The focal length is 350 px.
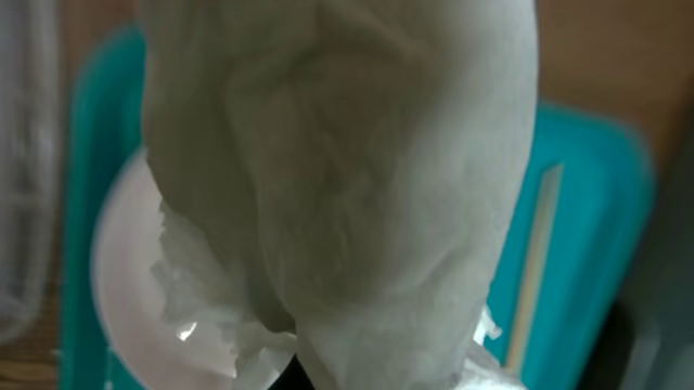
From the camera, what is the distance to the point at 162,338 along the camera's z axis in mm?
180

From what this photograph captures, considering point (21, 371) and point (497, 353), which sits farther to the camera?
point (497, 353)

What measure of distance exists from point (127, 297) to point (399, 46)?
0.171 metres

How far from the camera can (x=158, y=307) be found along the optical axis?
6.92 inches

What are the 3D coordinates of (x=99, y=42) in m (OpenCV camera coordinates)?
(-0.110, -0.068, 0.153)

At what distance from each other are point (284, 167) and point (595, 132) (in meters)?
0.196

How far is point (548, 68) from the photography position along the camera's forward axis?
0.639 ft

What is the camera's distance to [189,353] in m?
0.186

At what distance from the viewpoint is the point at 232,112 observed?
0.286 feet

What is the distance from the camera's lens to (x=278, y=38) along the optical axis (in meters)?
0.079

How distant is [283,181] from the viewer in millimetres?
86

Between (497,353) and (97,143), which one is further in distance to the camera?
(497,353)

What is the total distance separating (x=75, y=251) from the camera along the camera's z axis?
0.163 m

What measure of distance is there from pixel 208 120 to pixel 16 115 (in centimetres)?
11.7

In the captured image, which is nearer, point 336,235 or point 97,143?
point 336,235

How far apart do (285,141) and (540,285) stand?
20.9 centimetres

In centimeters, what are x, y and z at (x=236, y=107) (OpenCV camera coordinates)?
(-2.7, -2.2, 8.6)

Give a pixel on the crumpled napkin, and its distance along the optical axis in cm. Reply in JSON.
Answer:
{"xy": [347, 163], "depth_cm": 8.3}
